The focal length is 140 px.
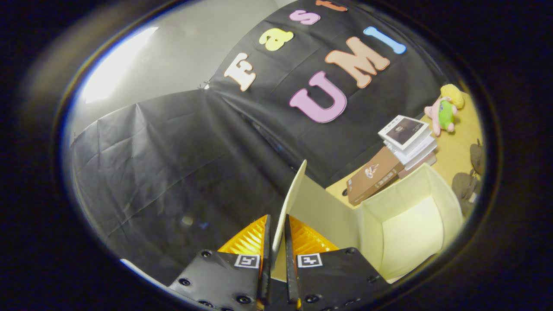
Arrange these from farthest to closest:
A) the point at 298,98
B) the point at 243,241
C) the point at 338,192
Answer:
1. the point at 298,98
2. the point at 338,192
3. the point at 243,241

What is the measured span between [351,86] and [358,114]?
203 millimetres

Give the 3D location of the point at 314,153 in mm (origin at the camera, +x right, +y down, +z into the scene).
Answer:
(237, -63, 959)

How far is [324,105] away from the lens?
77.8 cm

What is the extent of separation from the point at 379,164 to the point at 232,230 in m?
0.76

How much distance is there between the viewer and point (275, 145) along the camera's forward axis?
1.02 m

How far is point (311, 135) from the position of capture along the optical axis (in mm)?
914

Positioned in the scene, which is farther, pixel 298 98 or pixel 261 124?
pixel 261 124

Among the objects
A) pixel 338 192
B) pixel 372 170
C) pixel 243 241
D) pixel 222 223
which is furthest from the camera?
pixel 338 192

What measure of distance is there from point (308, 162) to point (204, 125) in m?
0.78

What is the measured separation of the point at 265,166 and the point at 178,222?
668mm

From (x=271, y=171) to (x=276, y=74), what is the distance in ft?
2.48

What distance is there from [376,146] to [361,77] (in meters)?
0.50

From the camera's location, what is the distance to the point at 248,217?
690 mm

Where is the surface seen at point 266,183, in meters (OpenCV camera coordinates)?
(-0.085, 0.160, 0.858)

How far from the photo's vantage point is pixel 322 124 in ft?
2.77

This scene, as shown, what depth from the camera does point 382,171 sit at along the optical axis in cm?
42.9

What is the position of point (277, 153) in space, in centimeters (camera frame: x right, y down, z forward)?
(-2.1, -6.4, 100.3)

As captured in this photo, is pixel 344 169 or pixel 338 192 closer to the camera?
pixel 338 192

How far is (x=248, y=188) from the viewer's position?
77.8cm

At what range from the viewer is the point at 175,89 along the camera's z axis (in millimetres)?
1016

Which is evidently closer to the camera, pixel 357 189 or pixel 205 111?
pixel 357 189

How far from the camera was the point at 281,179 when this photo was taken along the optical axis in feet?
3.07
